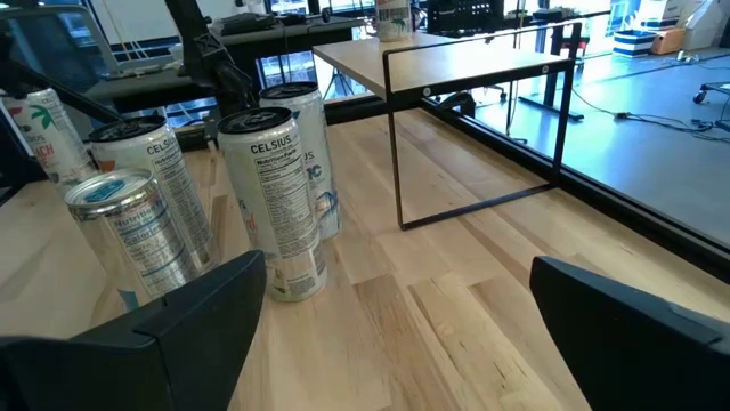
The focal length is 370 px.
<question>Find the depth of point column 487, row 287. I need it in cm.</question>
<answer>31.5</answer>
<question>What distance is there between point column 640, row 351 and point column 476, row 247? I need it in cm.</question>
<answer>29.4</answer>
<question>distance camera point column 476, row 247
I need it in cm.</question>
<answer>36.2</answer>
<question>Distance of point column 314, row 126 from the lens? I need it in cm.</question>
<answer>32.7</answer>
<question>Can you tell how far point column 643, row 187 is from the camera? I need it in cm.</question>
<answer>202.6</answer>
